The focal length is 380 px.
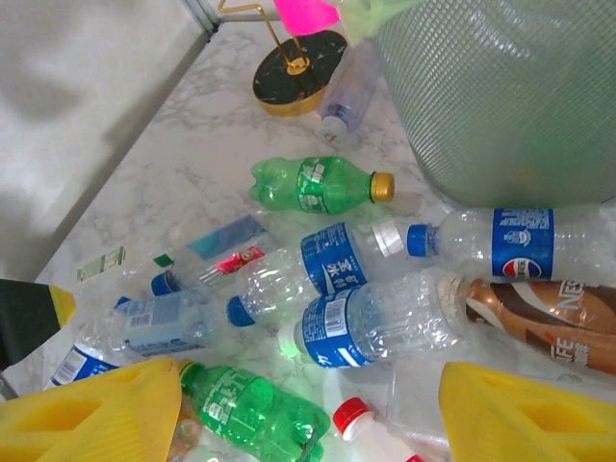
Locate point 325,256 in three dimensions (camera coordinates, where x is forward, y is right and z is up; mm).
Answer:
(339, 16, -20)

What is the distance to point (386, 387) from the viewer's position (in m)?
0.327

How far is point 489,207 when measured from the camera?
1.096ft

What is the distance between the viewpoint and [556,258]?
275mm

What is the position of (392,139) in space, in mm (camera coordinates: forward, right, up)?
(448, 100, 113)

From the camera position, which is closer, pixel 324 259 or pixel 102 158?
pixel 324 259

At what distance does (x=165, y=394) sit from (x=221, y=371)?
0.902 ft

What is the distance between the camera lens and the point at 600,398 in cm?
26.3

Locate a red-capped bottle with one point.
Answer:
(371, 436)

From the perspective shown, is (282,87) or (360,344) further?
(282,87)

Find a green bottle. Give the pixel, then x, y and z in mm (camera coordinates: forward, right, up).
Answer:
[245, 405], at (309, -51, -140)

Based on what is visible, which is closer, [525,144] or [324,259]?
[525,144]

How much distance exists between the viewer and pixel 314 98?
0.514m

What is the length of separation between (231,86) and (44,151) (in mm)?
329

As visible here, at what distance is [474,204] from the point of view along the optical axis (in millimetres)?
343

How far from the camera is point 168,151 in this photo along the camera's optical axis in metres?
0.617

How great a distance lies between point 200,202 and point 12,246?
14.18 inches

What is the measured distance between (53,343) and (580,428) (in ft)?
2.013

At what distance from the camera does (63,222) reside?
679mm
